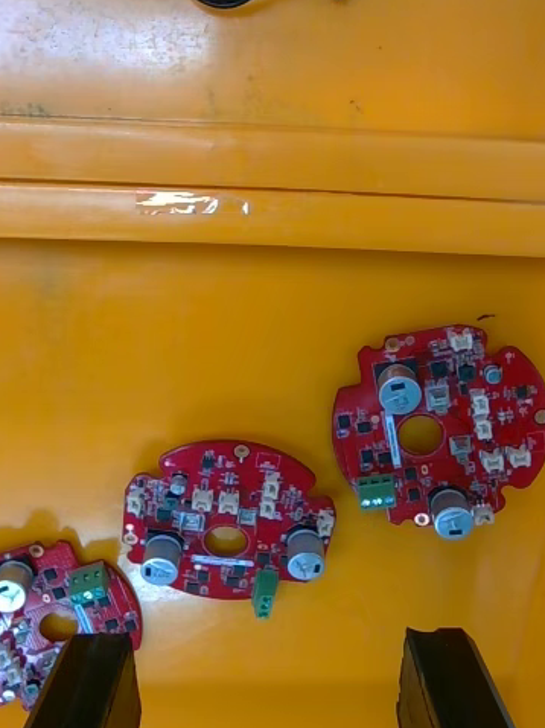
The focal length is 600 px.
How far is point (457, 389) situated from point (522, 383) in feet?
0.087

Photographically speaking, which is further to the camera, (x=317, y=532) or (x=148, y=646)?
(x=148, y=646)

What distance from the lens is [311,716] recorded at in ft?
1.038

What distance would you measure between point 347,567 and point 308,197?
0.187 meters

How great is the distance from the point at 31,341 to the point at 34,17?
118mm

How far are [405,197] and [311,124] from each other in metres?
0.072

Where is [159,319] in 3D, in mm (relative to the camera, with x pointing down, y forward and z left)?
(-18, 242, 46)

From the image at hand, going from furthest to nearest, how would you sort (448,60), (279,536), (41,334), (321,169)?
(279,536) → (41,334) → (448,60) → (321,169)

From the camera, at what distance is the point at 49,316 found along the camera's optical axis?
240mm

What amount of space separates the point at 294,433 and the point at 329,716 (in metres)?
0.170

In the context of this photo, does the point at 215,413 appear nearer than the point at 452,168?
No

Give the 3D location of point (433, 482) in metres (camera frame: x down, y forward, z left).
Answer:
(0.052, 0.260, -0.070)

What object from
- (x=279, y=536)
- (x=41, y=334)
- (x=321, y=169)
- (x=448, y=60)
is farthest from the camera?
(x=279, y=536)

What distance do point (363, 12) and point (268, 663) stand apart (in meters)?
0.294

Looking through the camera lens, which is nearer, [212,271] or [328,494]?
[212,271]

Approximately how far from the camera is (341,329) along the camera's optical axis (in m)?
0.246

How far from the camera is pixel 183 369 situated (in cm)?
24.9

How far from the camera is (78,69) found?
21.3cm

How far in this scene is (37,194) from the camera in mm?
163

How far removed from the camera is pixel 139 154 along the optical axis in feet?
0.529

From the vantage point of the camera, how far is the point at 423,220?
16.9cm

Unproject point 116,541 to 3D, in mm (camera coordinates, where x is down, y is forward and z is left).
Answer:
(82, 275, 72)

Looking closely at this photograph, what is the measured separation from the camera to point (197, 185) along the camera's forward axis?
0.164m
